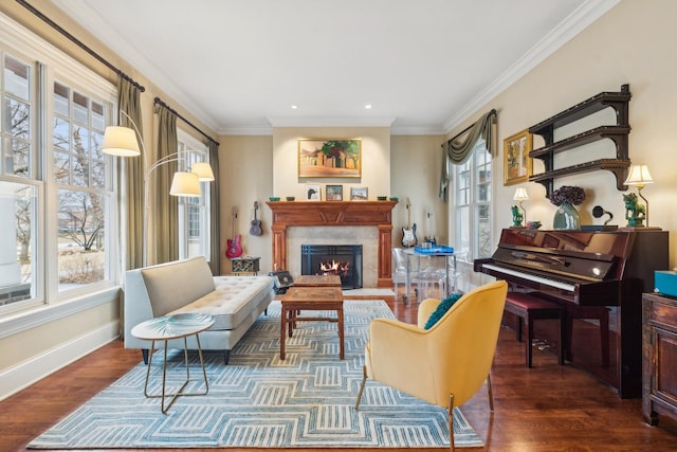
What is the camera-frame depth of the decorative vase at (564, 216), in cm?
281.3
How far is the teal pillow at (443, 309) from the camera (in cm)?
175.3
